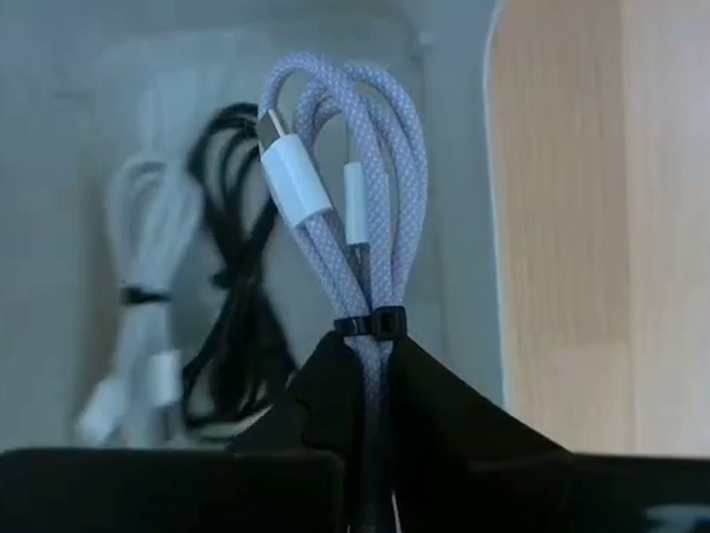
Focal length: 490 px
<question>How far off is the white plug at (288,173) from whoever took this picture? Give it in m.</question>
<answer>About 0.098 m.</answer>
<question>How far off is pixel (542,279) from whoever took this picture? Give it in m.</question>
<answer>About 0.201 m.</answer>
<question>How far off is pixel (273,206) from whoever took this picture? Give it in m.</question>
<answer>About 0.178 m.</answer>
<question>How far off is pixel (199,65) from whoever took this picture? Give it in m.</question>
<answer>About 0.177 m.</answer>
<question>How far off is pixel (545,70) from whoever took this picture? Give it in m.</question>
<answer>About 0.191 m.</answer>
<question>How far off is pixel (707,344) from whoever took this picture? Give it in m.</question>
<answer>About 0.209 m.</answer>
